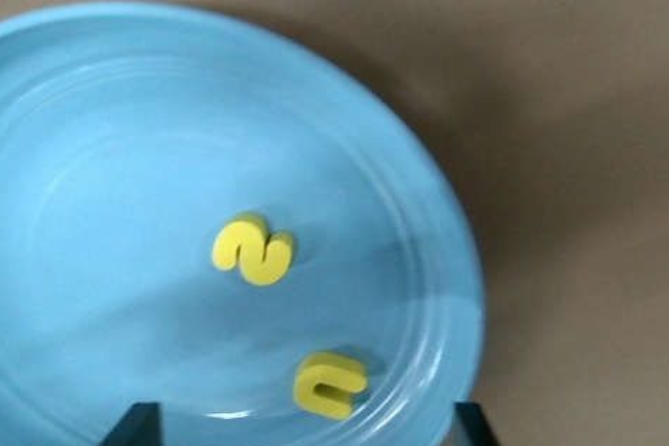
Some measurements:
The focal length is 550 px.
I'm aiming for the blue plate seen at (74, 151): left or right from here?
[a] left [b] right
[a] left
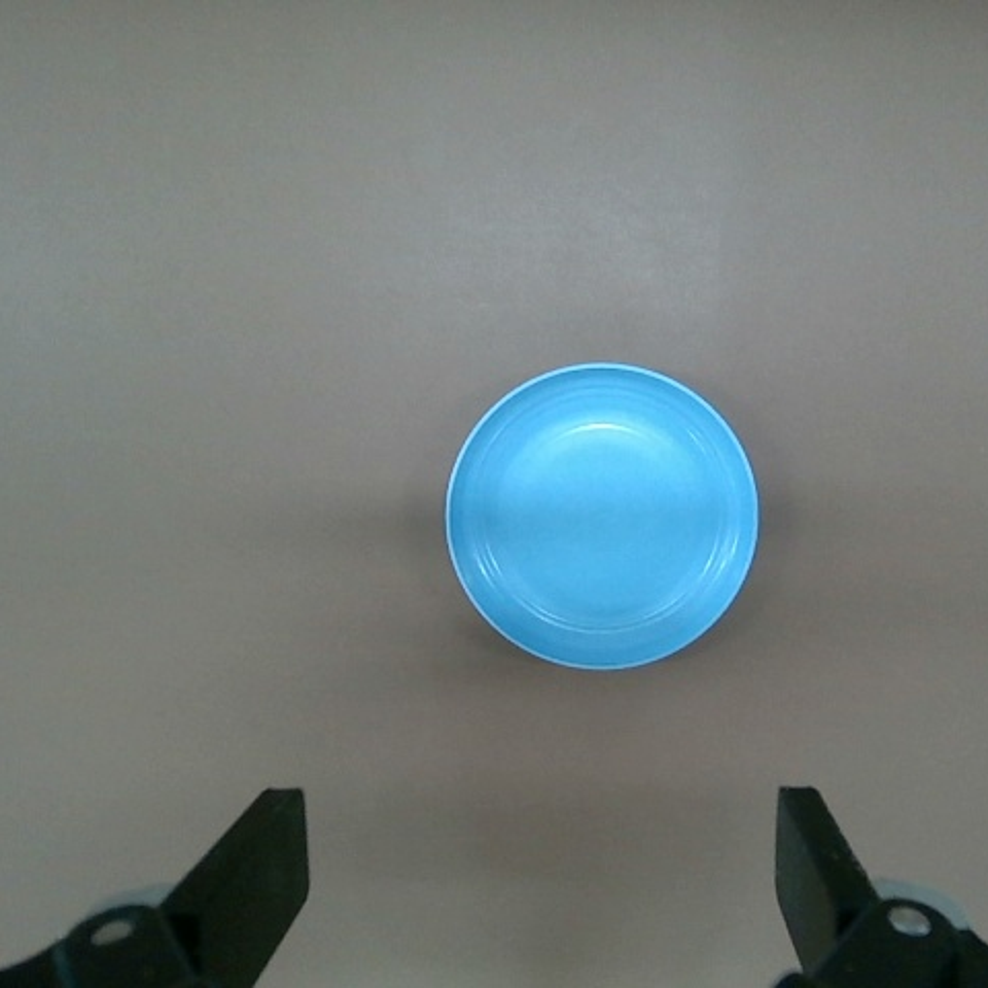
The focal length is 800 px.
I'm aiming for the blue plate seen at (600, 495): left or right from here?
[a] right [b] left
[a] right
